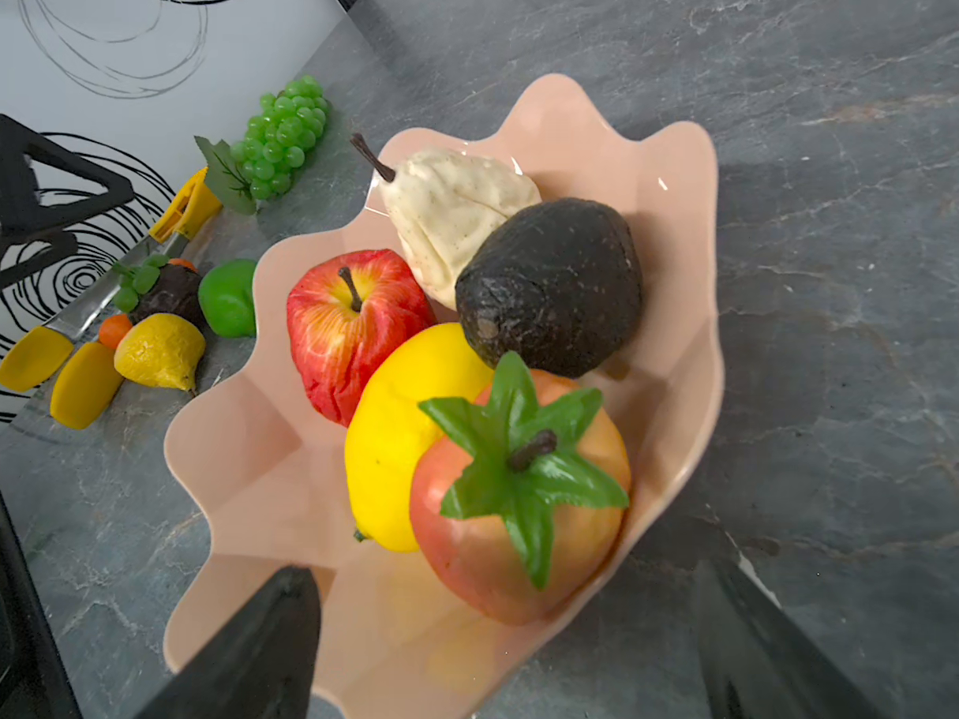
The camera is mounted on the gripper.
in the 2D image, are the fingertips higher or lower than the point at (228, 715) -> higher
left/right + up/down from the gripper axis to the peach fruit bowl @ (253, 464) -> 111mm to the left, 89mm down
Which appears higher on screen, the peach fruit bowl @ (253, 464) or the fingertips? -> the peach fruit bowl @ (253, 464)
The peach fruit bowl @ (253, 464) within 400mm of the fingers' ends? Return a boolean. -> true
